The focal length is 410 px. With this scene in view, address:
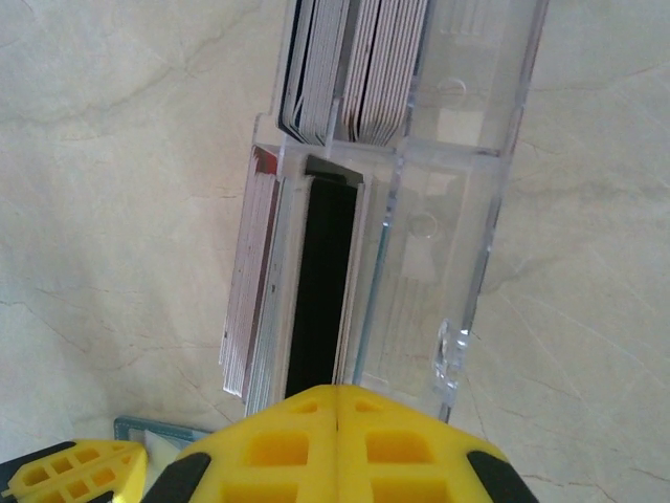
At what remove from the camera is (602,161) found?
158 mm

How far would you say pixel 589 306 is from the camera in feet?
0.54

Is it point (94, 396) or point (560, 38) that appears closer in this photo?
point (560, 38)

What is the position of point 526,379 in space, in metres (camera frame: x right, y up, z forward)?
(0.083, -0.054, 0.174)

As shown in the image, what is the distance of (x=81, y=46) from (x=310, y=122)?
20.2 cm

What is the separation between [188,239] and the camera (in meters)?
0.22

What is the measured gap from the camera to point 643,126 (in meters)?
0.15

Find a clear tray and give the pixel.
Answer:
(461, 210)

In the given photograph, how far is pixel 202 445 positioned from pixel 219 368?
0.17 m

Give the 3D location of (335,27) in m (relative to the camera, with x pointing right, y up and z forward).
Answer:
(0.001, 0.060, 0.110)

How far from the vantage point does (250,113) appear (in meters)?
0.20

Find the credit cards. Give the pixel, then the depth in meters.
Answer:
[252,294], 0.149 meters

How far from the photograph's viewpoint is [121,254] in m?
0.24

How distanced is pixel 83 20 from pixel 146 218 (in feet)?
0.40

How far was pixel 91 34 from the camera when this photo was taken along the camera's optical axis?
23.3 cm

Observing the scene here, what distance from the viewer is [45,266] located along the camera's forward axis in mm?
261

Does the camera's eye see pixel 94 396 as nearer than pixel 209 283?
No

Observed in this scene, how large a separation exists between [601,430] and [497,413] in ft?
0.13

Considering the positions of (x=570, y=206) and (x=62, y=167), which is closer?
(x=570, y=206)
